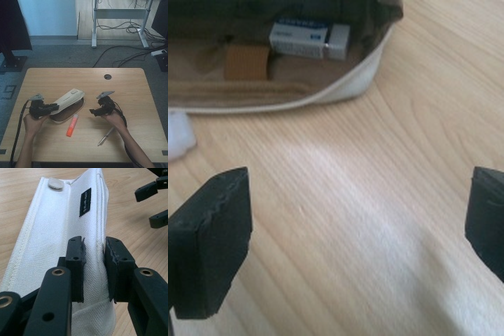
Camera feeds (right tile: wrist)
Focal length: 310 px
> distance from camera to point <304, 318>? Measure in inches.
4.8 inches
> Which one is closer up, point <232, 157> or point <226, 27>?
point <232, 157>
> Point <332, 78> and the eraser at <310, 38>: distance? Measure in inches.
1.0 inches
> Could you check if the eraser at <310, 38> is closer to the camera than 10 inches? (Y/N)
Y
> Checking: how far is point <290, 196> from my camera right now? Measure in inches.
5.7 inches
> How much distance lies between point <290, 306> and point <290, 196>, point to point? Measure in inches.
1.9 inches
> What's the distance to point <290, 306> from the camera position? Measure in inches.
4.9 inches
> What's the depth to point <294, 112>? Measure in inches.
6.5 inches
